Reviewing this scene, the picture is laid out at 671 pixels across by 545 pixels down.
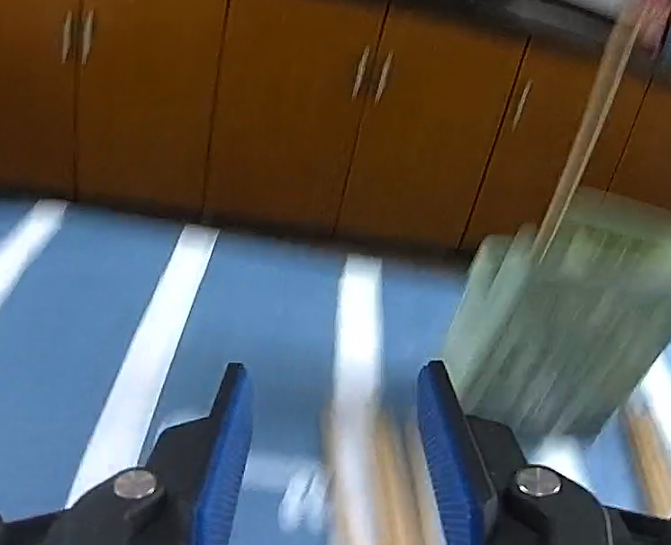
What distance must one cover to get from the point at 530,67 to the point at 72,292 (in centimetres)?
130.8

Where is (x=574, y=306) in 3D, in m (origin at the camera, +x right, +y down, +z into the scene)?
(0.117, 0.018, 0.255)

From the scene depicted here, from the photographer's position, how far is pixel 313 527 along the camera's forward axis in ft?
0.864

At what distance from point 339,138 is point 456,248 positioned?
0.505 metres

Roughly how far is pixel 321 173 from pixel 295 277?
1.083m

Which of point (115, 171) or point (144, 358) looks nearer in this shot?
point (144, 358)

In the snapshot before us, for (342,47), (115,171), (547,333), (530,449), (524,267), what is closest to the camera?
(524,267)

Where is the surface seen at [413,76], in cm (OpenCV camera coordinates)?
(19.8, -49.4, 132.7)

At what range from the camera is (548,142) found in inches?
56.90

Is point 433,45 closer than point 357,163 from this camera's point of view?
Yes

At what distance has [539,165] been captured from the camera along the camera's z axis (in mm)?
1488

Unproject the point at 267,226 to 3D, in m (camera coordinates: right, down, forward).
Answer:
(-0.193, -0.131, 1.572)

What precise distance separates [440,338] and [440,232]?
1236mm

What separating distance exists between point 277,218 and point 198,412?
4.178 feet

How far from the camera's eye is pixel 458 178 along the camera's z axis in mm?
1508

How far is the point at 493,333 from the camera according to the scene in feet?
0.882

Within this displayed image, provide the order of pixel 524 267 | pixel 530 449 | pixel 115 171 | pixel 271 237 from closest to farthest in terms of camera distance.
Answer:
pixel 524 267 < pixel 530 449 < pixel 115 171 < pixel 271 237

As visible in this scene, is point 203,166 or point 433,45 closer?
point 433,45

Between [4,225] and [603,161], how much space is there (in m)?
1.551

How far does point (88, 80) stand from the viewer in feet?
4.187

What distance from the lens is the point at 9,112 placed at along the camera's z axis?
1.303 metres

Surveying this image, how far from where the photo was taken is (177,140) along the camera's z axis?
4.581 ft

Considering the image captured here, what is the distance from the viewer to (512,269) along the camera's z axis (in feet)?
0.826
